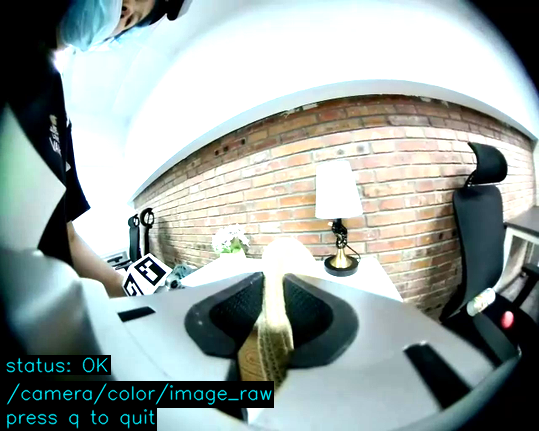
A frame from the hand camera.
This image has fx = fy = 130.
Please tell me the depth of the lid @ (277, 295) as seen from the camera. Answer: about 0.102 meters
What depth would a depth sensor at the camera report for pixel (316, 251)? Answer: about 0.555 meters
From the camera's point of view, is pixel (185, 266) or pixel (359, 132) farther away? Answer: pixel (185, 266)
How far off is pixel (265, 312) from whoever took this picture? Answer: about 0.097 meters
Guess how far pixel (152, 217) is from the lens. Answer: about 1.034 meters
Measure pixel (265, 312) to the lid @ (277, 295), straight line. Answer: about 0.019 meters
